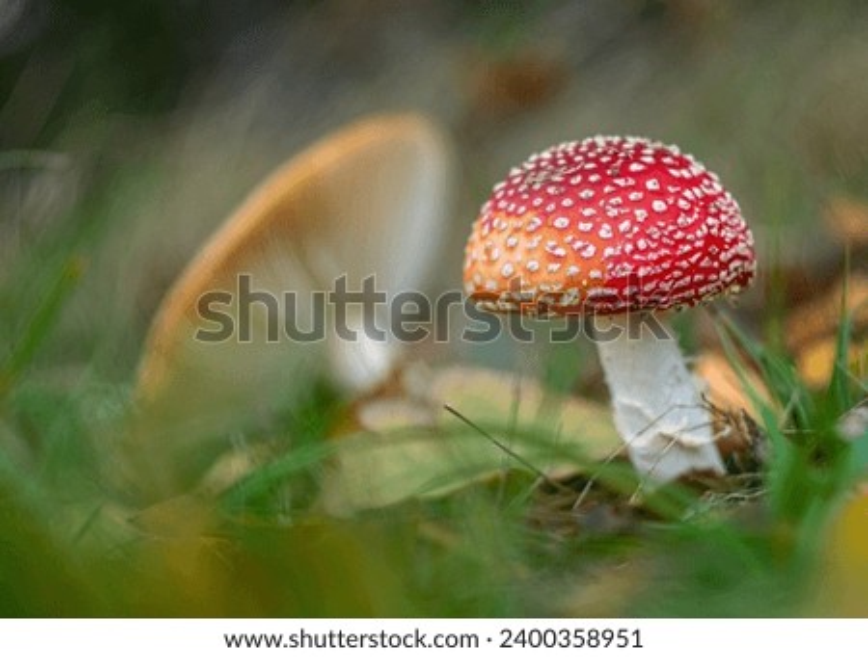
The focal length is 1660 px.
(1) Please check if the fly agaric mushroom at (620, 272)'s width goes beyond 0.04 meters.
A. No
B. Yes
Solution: B
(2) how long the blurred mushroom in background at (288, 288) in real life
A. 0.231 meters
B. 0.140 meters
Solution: B
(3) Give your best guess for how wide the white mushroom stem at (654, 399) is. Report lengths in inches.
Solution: 0.9 inches.
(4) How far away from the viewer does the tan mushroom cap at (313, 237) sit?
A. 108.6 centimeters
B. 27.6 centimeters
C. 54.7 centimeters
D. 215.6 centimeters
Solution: C
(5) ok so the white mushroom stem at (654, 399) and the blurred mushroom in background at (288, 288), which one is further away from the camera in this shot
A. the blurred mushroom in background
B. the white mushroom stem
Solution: A
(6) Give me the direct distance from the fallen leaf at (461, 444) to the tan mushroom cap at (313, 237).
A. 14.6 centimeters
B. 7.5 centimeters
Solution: A
